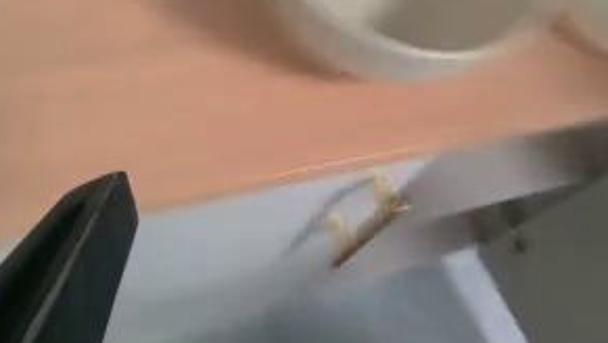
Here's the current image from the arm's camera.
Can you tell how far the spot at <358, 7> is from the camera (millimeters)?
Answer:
Looks like 334 mm.
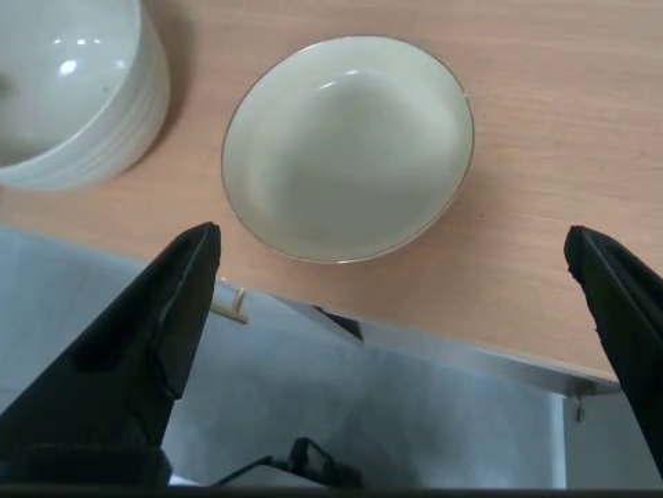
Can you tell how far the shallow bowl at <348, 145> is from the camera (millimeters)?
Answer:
Looks like 252 mm.
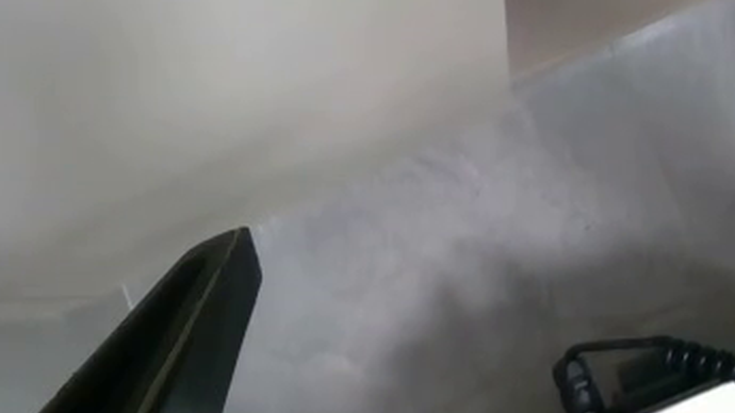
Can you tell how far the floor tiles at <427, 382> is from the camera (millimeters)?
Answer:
Looks like 672 mm.
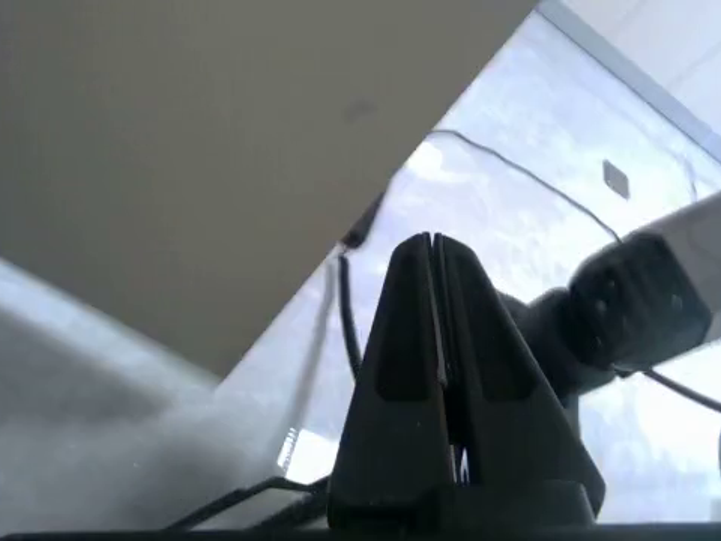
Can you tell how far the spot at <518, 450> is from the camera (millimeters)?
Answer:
Looks like 69 mm.
